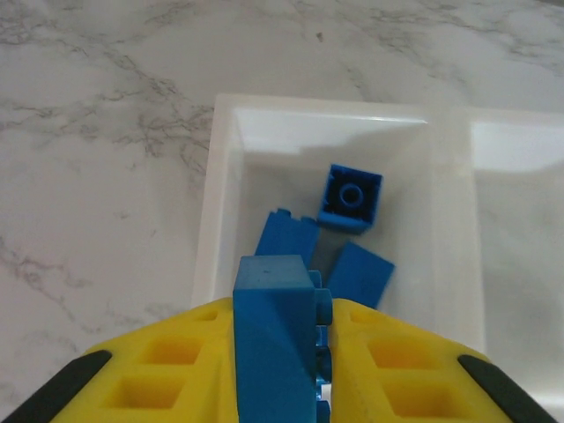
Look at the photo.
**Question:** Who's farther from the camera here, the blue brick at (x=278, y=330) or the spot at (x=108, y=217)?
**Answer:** The spot at (x=108, y=217), by depth.

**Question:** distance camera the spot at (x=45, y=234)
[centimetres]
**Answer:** 24.1 centimetres, roughly.

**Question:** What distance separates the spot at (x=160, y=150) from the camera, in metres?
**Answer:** Roughly 0.256 metres.

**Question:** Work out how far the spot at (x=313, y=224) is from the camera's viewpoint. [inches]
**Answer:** It's roughly 8.3 inches from the lens.

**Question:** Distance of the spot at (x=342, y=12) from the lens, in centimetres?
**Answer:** Looks like 28.4 centimetres.

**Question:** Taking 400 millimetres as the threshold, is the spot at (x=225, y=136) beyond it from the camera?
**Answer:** no

